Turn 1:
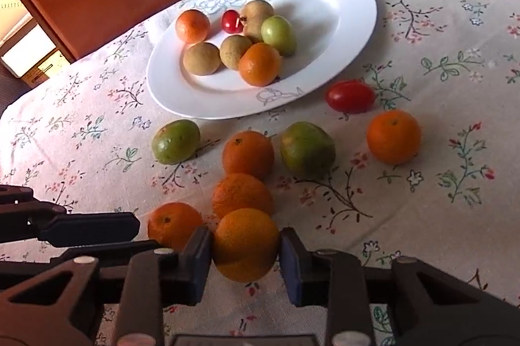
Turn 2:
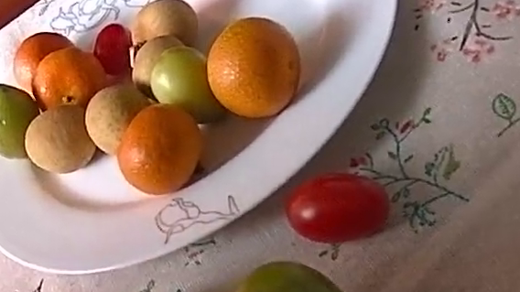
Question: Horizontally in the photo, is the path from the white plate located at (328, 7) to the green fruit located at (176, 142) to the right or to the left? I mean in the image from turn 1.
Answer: Left.

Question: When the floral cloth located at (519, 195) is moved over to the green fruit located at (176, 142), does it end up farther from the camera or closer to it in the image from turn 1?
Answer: Farther.

